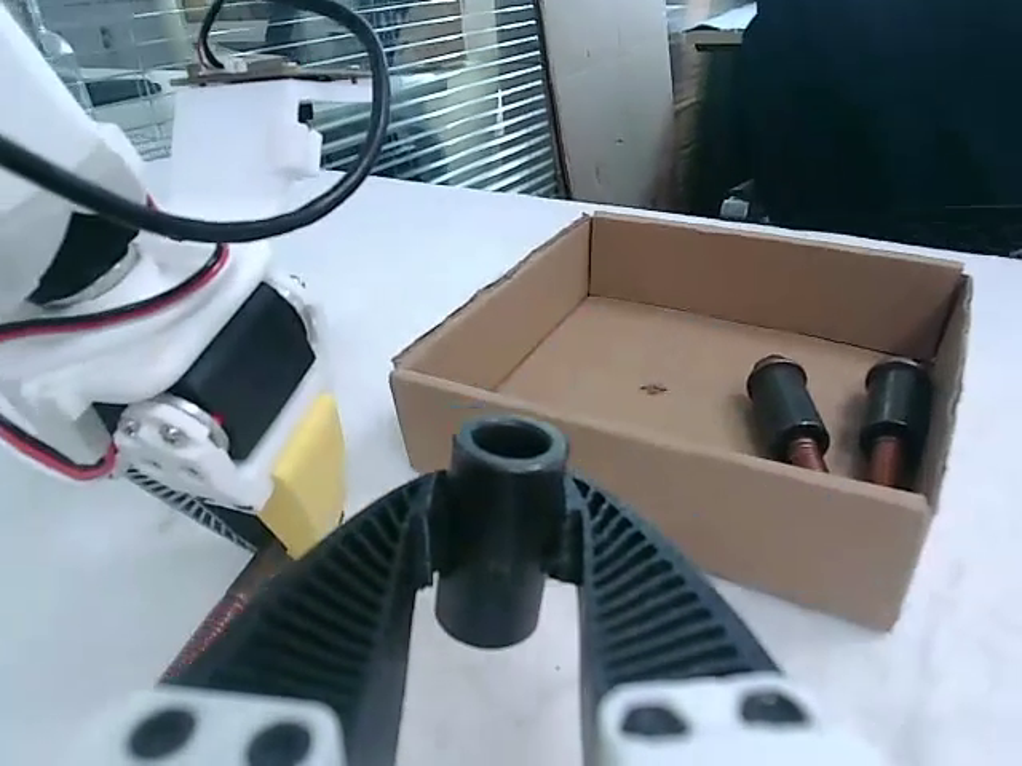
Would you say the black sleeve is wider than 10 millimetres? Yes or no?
yes
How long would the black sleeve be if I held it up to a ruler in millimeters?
approx. 40 millimetres
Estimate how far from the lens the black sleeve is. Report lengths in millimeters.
approx. 116 millimetres
